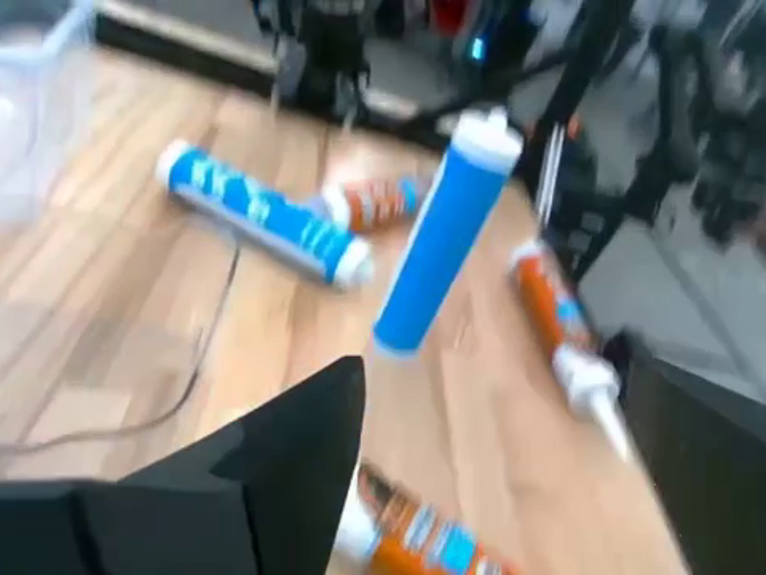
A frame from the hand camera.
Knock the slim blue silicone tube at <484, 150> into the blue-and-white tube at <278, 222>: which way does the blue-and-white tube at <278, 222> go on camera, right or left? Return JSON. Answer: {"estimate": "left"}
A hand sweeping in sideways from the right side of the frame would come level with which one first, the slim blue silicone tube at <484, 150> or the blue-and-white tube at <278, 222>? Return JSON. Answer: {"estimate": "the slim blue silicone tube"}
